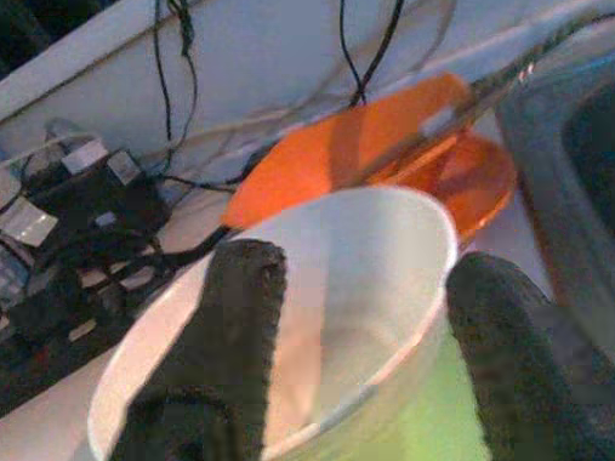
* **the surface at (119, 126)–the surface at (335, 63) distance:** 0.283 metres.
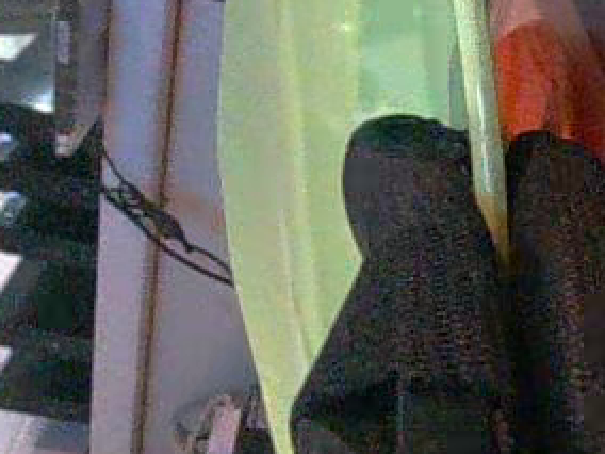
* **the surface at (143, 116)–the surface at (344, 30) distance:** 0.413 metres.
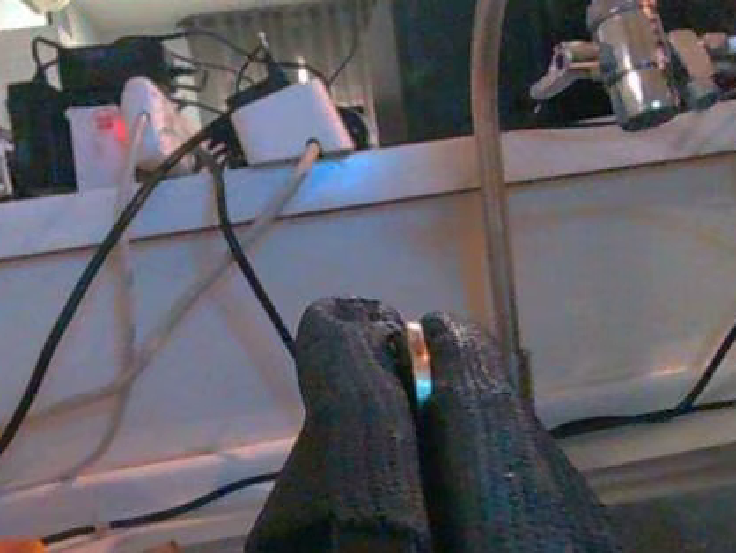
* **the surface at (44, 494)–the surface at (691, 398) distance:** 0.484 metres.
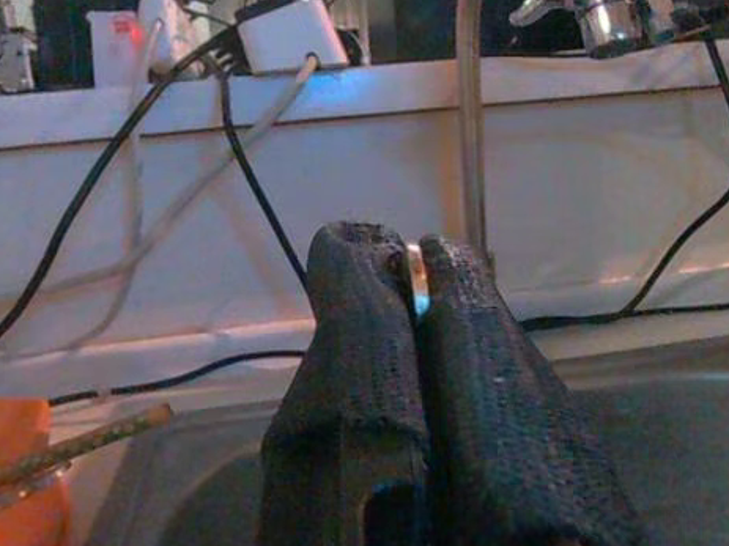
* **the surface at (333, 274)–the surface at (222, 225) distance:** 0.413 metres.
